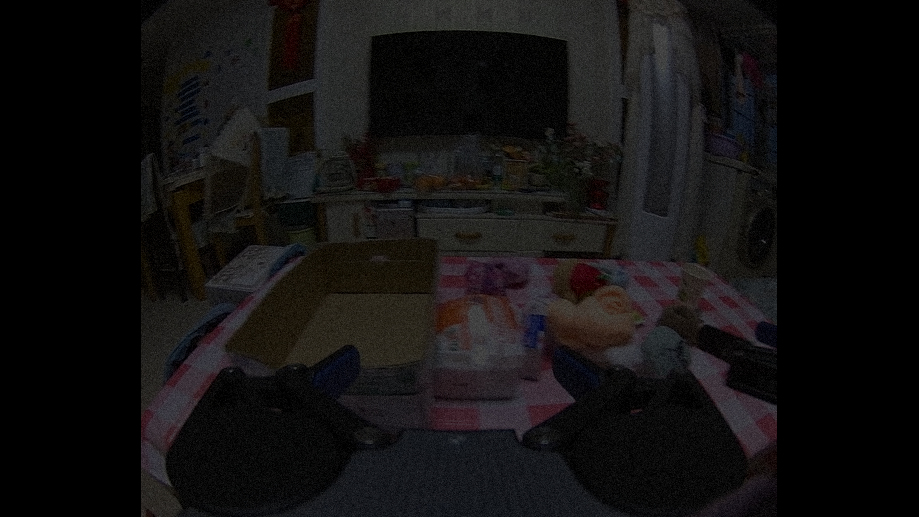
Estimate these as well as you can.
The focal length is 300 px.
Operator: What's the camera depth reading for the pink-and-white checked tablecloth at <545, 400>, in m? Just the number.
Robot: 0.30
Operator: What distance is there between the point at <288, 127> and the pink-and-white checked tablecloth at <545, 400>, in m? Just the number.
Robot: 2.12
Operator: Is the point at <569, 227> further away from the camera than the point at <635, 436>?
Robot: Yep
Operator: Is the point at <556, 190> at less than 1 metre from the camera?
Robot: Nope
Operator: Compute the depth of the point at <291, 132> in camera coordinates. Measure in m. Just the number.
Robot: 1.60
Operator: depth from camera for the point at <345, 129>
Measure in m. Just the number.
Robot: 1.55
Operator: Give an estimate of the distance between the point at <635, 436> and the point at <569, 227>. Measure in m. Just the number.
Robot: 1.59
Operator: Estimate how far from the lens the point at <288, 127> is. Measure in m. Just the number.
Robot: 1.57
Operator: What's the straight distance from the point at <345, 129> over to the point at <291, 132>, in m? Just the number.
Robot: 0.44
